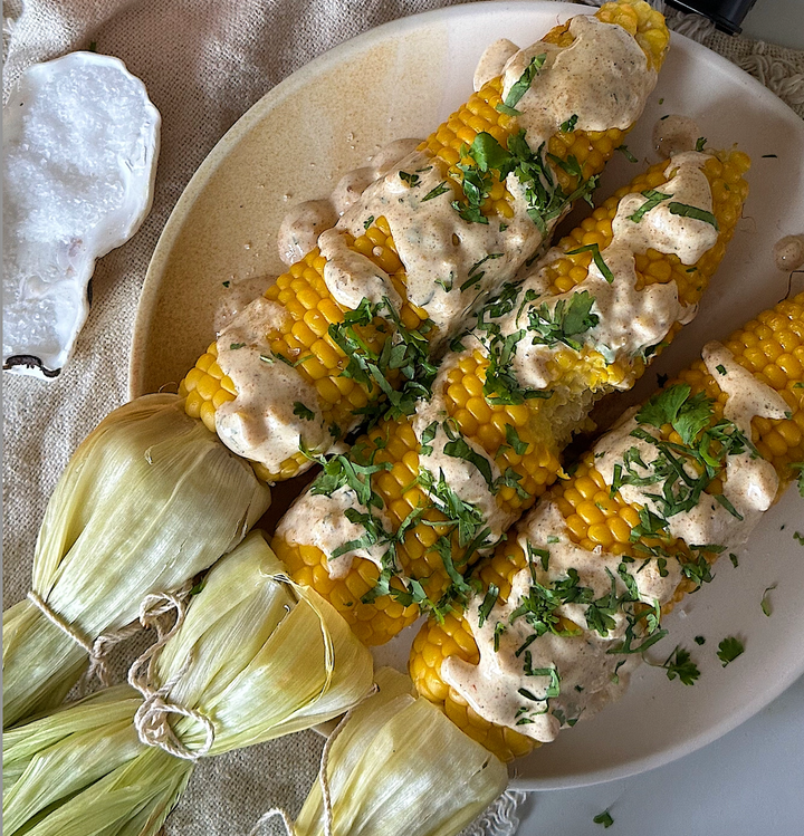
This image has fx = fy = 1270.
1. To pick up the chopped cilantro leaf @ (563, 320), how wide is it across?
1.6cm
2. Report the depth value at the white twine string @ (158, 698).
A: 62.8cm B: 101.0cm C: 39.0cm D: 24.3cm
C: 39.0cm
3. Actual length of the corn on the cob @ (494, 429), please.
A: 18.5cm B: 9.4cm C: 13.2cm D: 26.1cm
A: 18.5cm
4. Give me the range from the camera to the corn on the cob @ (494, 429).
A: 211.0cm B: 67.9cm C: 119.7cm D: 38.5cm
D: 38.5cm
